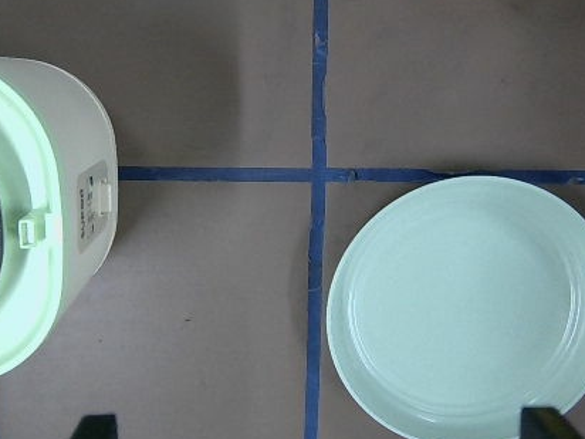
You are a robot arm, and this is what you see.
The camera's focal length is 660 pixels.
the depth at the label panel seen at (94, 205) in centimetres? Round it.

37

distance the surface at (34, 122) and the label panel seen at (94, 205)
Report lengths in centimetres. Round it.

8

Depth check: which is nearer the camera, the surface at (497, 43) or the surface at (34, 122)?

surface at (34, 122)

